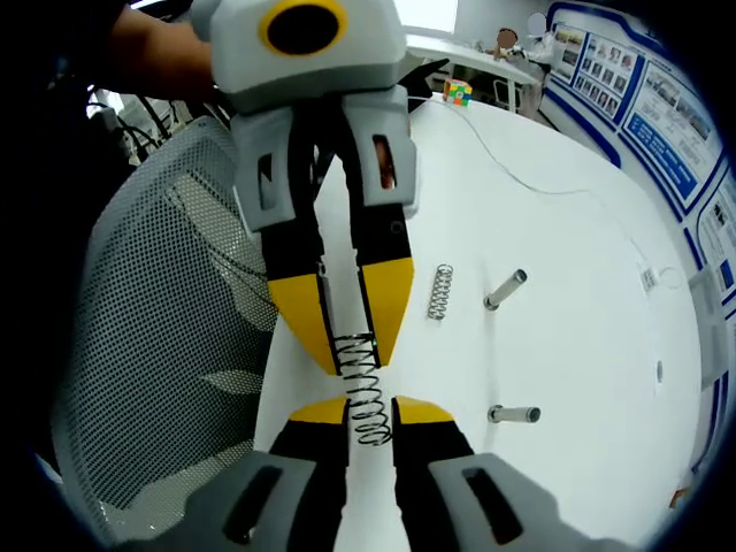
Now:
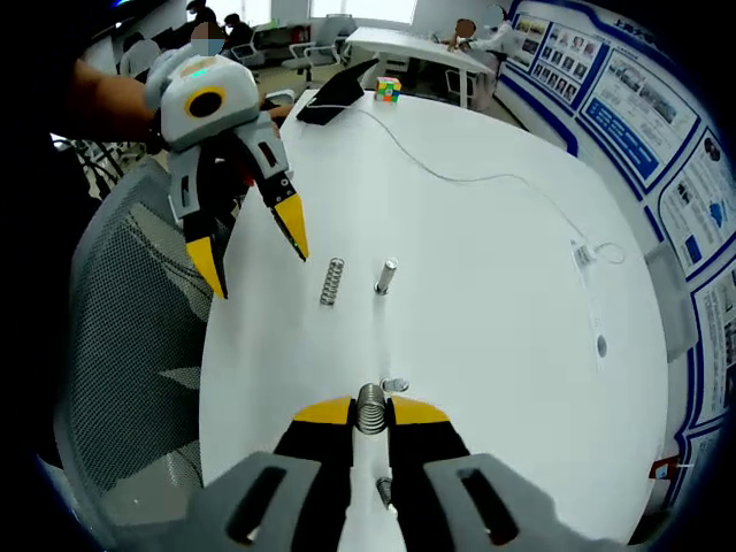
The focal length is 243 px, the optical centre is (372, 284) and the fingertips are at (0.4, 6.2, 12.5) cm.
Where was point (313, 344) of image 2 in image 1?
[419, 365]
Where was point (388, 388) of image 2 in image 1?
[513, 416]
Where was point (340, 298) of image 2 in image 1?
[449, 312]
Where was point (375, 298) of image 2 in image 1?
[485, 314]
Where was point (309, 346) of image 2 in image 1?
[415, 368]
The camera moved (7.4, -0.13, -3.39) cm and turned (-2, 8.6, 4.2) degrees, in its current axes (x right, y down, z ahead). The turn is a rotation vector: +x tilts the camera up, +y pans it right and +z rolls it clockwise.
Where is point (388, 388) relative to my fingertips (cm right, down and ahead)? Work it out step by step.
In image 1: (513, 416)
Lens distortion: too large to triangulate
Depth by eye ≈ 20.0 cm
Right of the camera ≈ 1.4 cm
Down from the camera ≈ 9.2 cm
From the fingertips = (right, down, depth) − fingertips = (1.4, 9.2, 20.0) − (0.4, 6.2, 12.5) = (1.0, 3.0, 7.5) cm
Between the fingers? no
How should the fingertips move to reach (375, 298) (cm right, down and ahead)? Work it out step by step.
In image 1: (485, 314)
Lens distortion: too large to triangulate
Depth by eye ≈ 26.3 cm
Right of the camera = (x − centre x) × depth ÷ focal length = (375 − 372) × 26.3 ÷ 243 = 0.3 cm
Down from the camera = (y − centre y) × depth ÷ focal length = (298 − 284) × 26.3 ÷ 243 = 1.5 cm
From the fingertips = (right, down, depth) − fingertips = (0.3, 1.5, 26.3) − (0.4, 6.2, 12.5) = (-0.1, -4.7, 13.8) cm
Between the fingers? no
